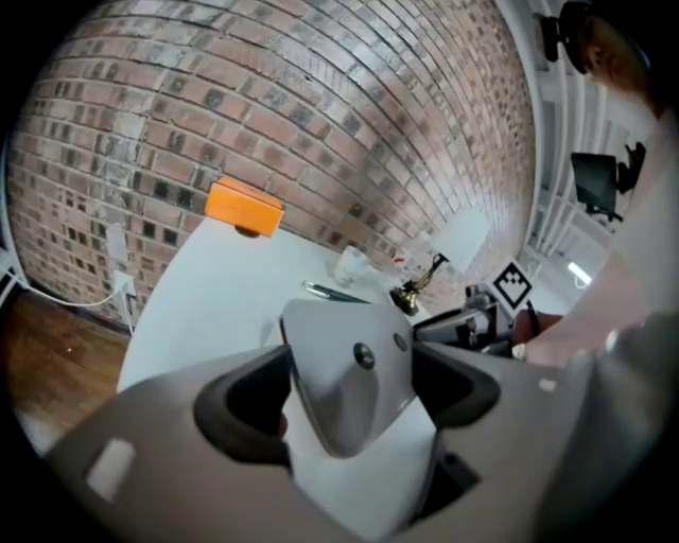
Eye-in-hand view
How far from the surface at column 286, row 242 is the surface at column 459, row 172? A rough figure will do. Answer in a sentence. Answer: That's roughly 37 inches.
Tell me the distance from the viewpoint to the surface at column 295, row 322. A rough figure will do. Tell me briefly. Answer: 4 inches or so.
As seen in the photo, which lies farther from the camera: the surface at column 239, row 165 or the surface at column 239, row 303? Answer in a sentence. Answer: My answer is the surface at column 239, row 165.
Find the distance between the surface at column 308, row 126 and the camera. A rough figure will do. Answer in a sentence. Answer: It's roughly 14 inches from the lens.
